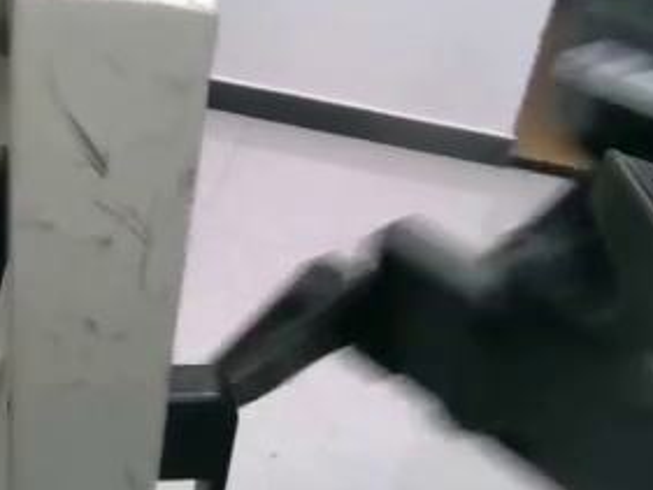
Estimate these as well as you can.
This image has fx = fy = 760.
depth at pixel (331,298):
21.8 cm.
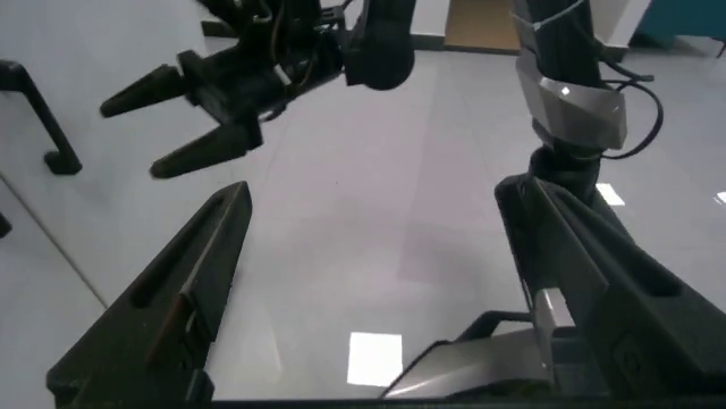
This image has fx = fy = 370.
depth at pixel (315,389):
74.2 cm.
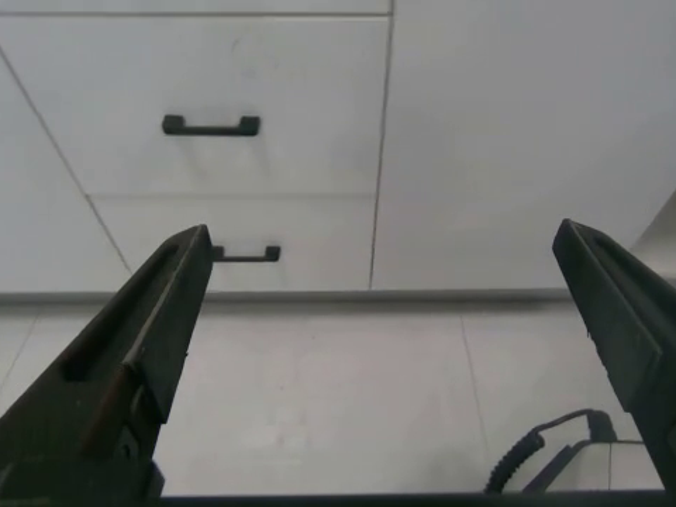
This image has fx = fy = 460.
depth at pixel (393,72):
45.5 cm.
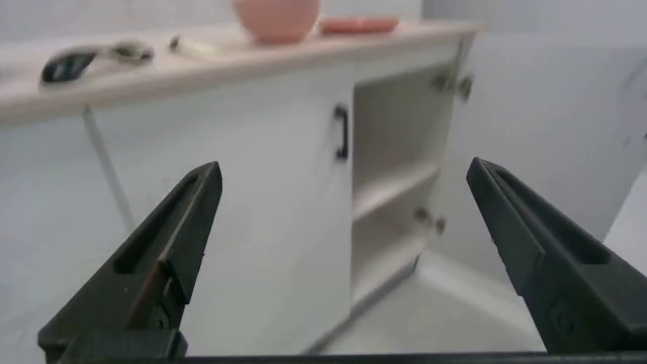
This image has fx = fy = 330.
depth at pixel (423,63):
67.2 cm.
